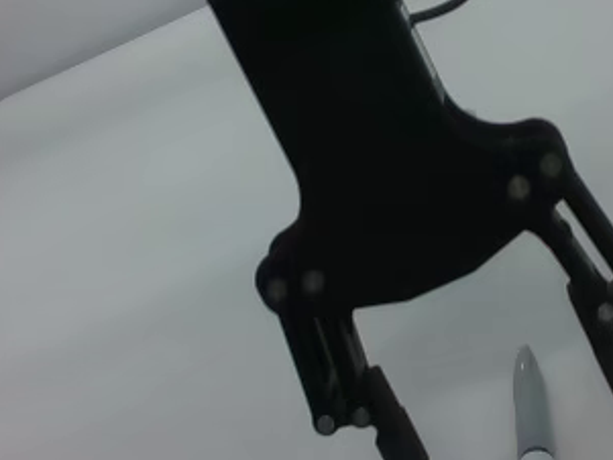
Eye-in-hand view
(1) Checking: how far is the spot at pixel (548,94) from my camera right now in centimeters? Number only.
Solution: 58
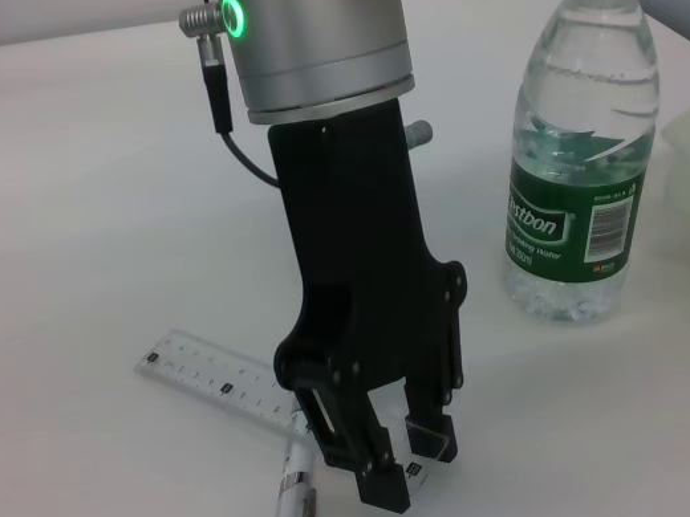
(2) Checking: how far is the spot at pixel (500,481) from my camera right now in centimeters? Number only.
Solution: 33
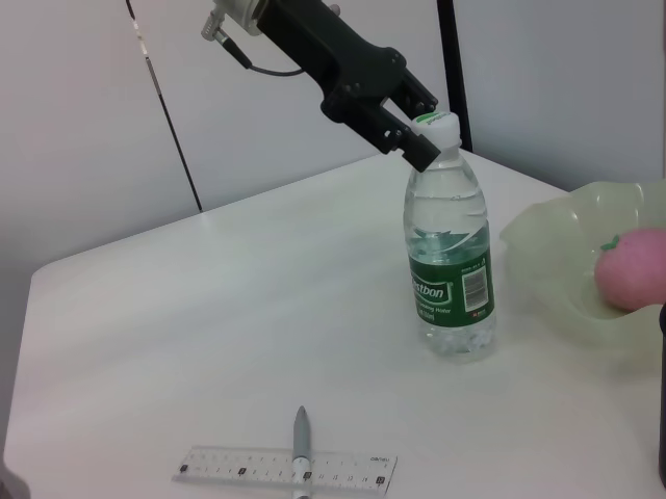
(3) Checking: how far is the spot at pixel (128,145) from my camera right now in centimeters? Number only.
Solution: 81
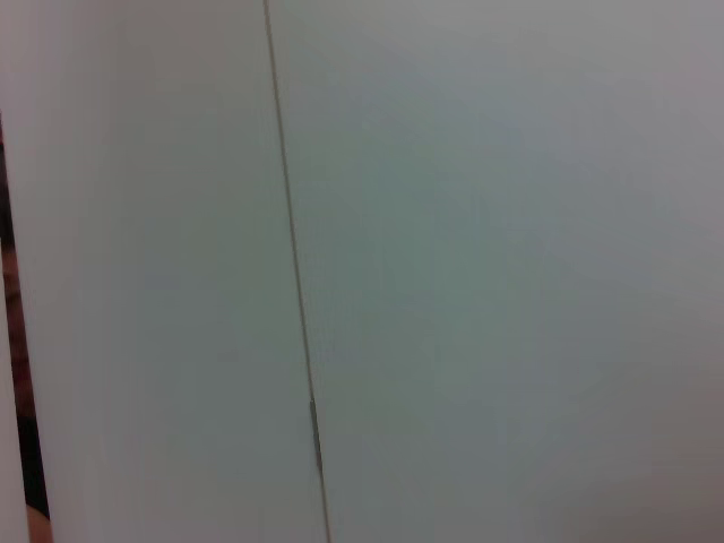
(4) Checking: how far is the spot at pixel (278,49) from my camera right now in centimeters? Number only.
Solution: 48
